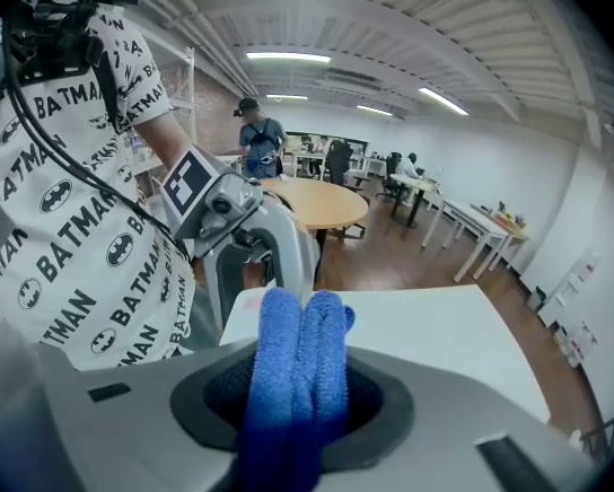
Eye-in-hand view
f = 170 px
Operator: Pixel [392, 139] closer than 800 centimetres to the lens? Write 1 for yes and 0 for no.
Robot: 1
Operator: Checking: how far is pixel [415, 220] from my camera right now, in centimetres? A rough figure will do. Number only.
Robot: 322
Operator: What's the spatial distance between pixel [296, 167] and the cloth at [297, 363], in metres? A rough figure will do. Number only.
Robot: 4.79
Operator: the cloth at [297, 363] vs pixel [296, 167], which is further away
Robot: pixel [296, 167]
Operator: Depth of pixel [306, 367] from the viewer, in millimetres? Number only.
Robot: 64
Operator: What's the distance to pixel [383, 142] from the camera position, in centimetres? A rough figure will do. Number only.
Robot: 514
